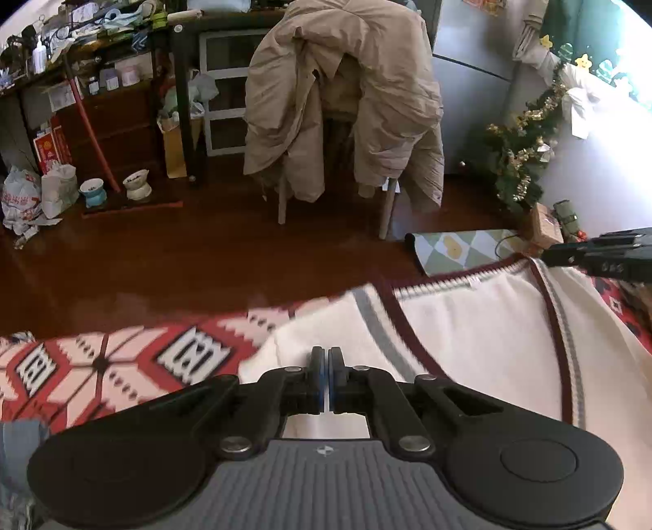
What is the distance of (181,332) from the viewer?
0.172 meters

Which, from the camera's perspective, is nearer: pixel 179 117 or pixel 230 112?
pixel 179 117

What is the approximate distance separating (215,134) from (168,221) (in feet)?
1.835

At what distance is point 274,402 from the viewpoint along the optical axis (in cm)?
7.6

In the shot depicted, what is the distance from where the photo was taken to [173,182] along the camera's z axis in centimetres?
122.9

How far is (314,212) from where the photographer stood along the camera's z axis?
3.764 feet

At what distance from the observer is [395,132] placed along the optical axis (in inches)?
27.30

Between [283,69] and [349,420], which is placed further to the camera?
[283,69]

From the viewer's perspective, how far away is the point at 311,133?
76.5 cm

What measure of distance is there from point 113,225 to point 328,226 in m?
0.900

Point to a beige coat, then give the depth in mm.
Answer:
(347, 93), 690 mm

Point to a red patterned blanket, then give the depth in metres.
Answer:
(101, 367), 0.144 metres

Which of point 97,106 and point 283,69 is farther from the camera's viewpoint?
point 97,106

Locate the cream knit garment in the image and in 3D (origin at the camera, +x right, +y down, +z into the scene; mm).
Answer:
(468, 338), at (98, 49, 188)

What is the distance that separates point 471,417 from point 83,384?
0.204 metres

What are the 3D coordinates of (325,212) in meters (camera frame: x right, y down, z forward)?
(-0.002, -0.202, 1.153)

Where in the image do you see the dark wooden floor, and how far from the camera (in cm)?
(203, 261), 95.1 cm

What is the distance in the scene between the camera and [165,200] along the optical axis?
1140 mm

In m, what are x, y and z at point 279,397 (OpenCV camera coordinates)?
(-0.014, 0.038, 0.081)

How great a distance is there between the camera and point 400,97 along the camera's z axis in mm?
609

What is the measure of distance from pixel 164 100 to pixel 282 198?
28.92 inches
